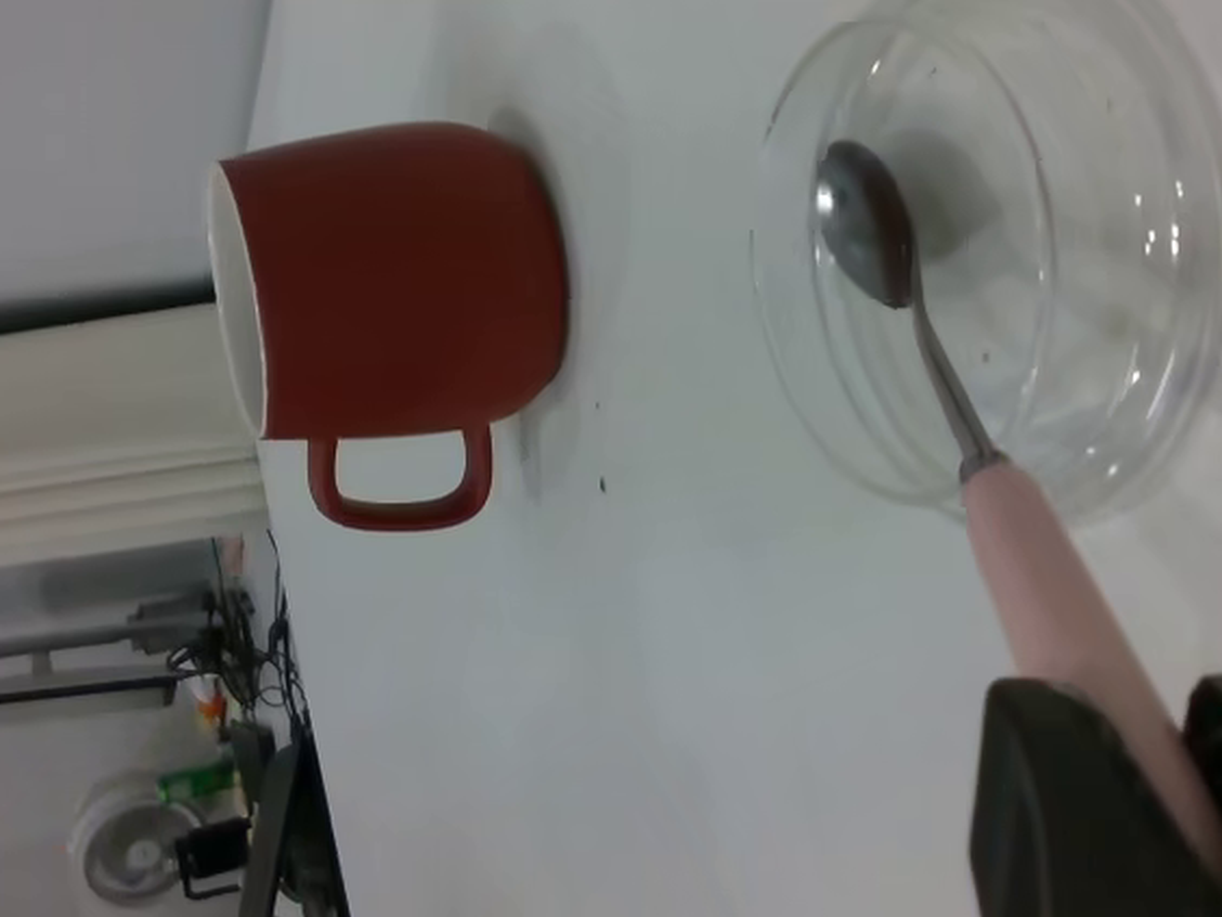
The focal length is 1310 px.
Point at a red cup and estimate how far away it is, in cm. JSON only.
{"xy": [391, 263], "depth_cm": 35.1}
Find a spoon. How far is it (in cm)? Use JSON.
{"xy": [1064, 636], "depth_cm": 13.0}
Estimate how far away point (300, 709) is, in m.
1.495
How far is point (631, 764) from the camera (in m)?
0.395
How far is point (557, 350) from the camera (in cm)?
38.5
